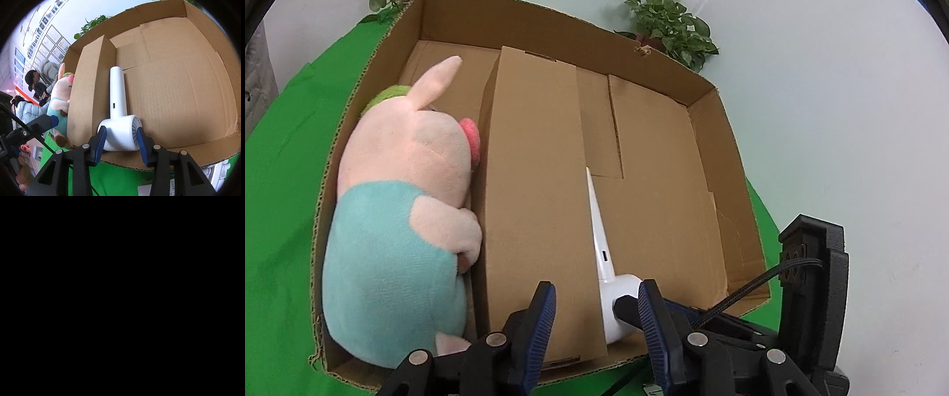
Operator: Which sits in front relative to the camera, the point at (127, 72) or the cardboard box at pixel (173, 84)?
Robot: The cardboard box at pixel (173, 84).
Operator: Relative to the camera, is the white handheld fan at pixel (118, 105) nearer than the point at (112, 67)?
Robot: Yep.
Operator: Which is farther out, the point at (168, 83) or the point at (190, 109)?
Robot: The point at (168, 83).
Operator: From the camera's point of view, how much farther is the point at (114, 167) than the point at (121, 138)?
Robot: 4.3 cm.
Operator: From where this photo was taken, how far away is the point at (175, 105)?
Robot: 14.5 cm.
